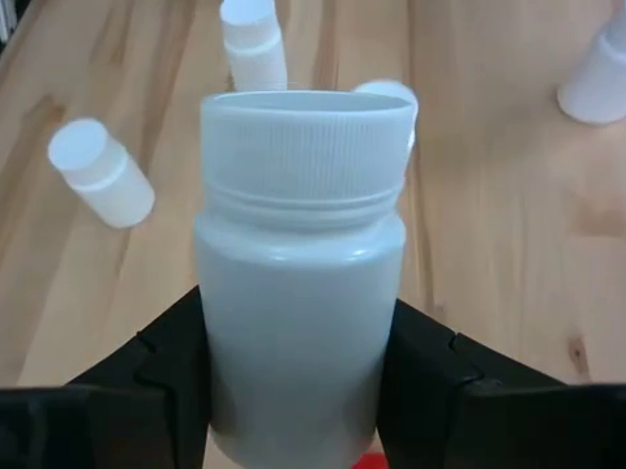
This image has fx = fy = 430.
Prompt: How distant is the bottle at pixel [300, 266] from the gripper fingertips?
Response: 2.1 inches

